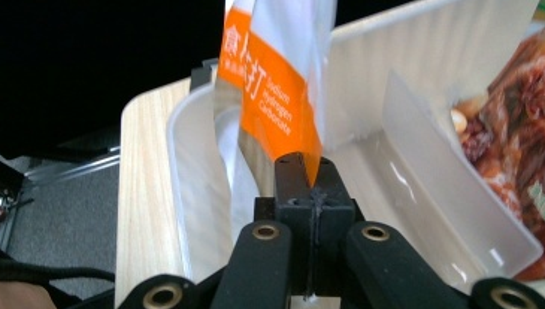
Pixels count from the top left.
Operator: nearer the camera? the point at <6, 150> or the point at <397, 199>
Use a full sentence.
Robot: Depth-wise, of the point at <6, 150> and the point at <397, 199>, the nearer is the point at <397, 199>.
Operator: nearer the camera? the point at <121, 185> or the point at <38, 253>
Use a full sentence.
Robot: Depth-wise, of the point at <121, 185> and the point at <38, 253>, the nearer is the point at <121, 185>.
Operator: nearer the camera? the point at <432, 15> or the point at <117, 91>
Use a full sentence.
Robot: Depth-wise, of the point at <432, 15> and the point at <117, 91>, the nearer is the point at <432, 15>.
